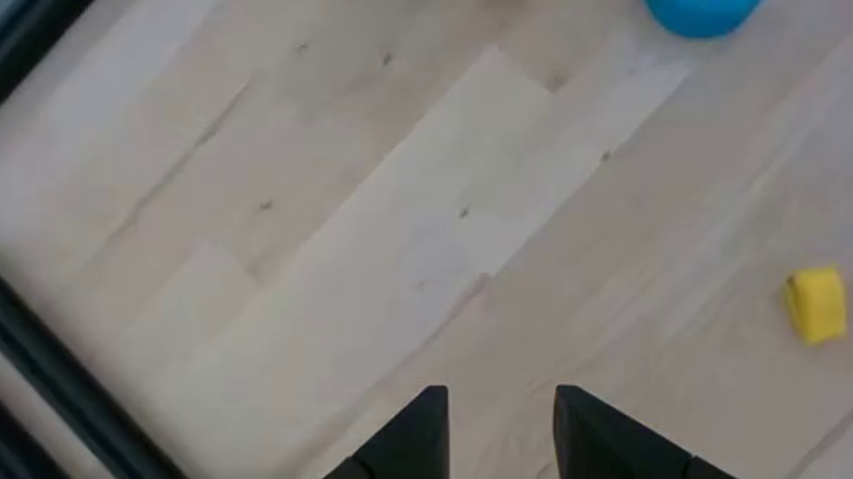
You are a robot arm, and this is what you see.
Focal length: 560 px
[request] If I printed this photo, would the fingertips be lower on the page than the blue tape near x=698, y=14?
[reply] Yes.
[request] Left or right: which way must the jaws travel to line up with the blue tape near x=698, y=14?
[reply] Right.
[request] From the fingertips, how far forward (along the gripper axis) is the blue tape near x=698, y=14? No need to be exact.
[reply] 23 cm.
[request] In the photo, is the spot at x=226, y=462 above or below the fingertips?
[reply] Below.
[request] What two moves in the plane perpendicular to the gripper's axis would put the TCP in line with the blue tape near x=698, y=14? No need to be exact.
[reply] Right 12 cm / up 10 cm.
